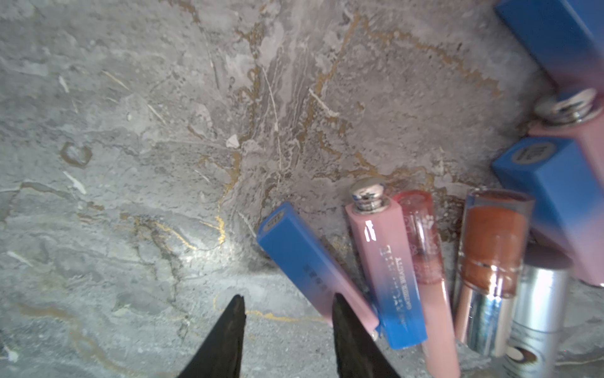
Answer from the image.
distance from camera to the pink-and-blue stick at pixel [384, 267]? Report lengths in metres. Approximately 0.098 metres.
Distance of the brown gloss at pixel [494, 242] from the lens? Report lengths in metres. Approximately 0.097 metres.
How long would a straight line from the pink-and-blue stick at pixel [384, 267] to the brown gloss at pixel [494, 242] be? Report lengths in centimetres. Approximately 5.1 centimetres.
